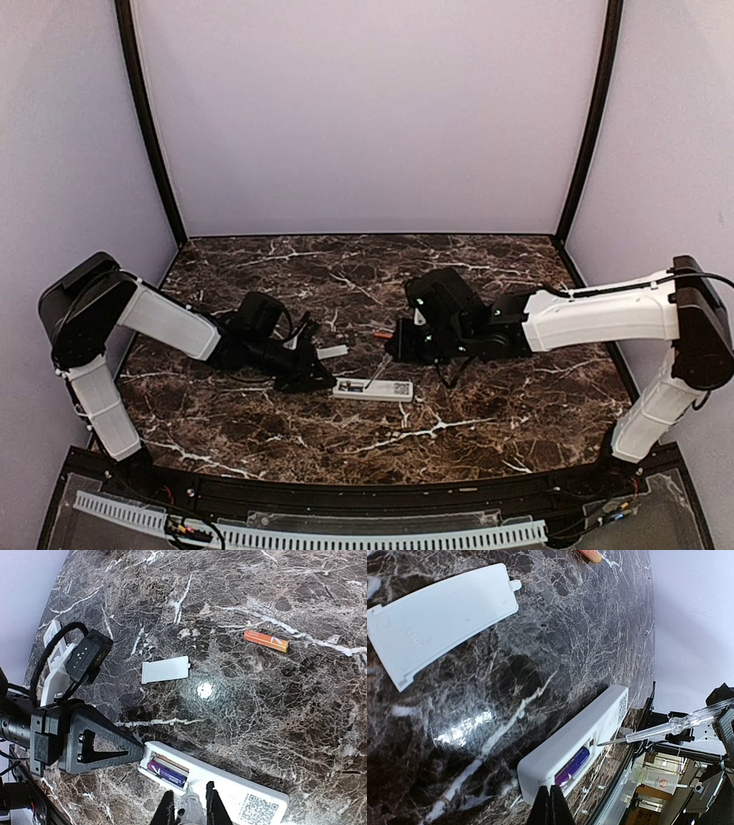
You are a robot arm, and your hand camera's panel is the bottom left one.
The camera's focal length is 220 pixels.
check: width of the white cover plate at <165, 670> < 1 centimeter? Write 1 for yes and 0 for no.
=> 0
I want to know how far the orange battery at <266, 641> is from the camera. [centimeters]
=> 18.6
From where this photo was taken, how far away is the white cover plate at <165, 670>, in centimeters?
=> 24.5
